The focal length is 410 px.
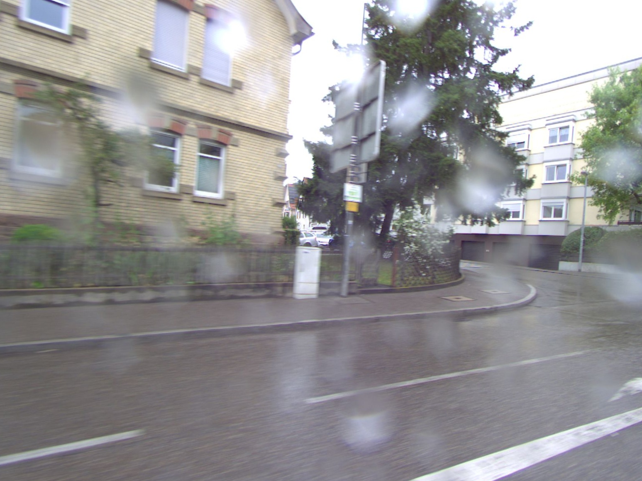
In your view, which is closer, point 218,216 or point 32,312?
point 32,312

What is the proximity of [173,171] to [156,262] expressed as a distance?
279 cm

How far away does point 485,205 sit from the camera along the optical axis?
45.5 ft

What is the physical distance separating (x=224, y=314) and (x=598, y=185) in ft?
80.7

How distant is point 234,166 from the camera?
11.8 meters

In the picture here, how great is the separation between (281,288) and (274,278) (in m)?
0.27

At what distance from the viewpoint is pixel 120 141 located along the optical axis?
9.87m

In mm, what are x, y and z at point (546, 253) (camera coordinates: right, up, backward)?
(17403, -971, -30602)

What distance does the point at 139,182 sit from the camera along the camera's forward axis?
10247 millimetres

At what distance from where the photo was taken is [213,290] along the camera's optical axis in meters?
8.37

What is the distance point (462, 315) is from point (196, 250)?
5.47 m

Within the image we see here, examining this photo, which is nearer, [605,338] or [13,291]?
[605,338]

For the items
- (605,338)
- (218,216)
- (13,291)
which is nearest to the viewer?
(605,338)

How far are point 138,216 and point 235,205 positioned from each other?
102 inches

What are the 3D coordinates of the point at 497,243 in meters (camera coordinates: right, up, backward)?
(15.09, -0.25, -34.03)

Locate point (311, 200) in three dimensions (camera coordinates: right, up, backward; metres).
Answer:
(-0.44, 1.73, -18.41)

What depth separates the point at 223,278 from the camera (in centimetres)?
875

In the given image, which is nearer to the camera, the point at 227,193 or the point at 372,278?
the point at 372,278

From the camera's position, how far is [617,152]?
20.7 metres

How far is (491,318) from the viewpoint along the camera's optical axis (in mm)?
7864

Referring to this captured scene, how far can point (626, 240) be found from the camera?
19.5 m

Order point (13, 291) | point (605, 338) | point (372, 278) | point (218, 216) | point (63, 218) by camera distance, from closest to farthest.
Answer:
point (605, 338) → point (13, 291) → point (63, 218) → point (372, 278) → point (218, 216)

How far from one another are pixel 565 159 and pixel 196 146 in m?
28.0
